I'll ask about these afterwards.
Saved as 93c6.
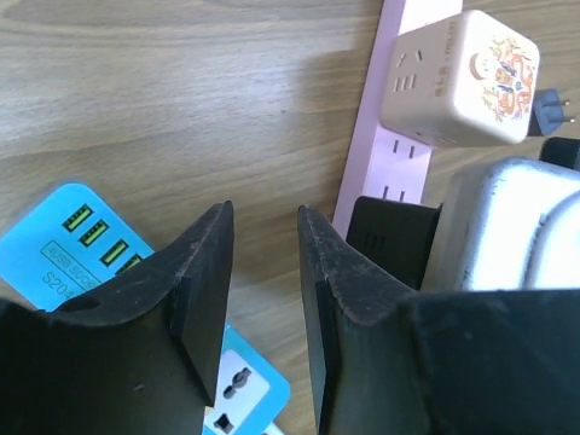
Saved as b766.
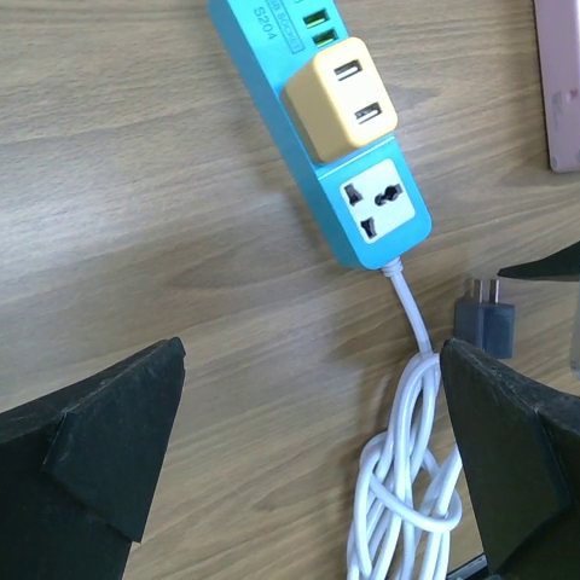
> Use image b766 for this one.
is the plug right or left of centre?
right
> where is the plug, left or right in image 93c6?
right
